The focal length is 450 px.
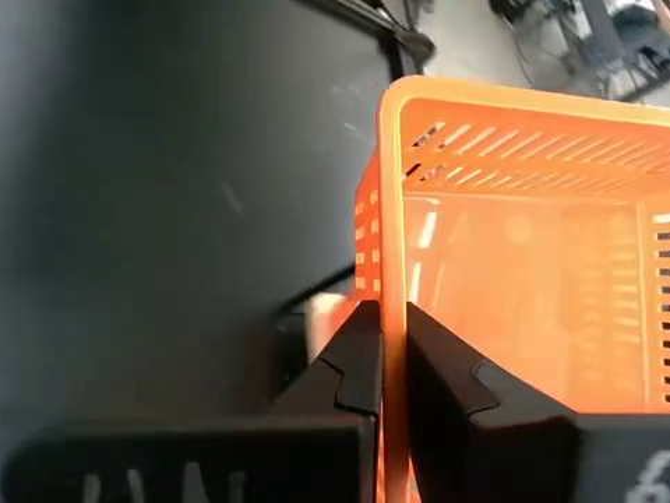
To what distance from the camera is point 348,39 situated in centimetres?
61.9

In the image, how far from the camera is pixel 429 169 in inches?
6.25

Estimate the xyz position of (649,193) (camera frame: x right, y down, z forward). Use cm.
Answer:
(14.1, -2.6, 19.5)

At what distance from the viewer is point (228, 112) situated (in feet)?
1.499

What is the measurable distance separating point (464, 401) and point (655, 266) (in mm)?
189

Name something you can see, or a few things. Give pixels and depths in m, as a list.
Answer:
- orange basket (566, 266): 0.197 m

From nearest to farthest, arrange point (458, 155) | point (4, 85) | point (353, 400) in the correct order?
point (353, 400) → point (458, 155) → point (4, 85)

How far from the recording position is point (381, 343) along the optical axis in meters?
0.083

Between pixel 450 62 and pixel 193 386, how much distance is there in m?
2.742

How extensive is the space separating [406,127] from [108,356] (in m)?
0.286

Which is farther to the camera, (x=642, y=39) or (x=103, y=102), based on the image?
(x=642, y=39)

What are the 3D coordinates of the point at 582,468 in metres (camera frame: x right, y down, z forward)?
(0.020, 0.017, 0.035)

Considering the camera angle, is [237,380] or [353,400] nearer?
[353,400]

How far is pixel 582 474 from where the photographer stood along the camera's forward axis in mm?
35

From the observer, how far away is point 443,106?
111 millimetres

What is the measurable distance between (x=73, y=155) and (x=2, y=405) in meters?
0.183

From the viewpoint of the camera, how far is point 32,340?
301 mm

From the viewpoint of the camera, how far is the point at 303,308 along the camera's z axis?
423 mm
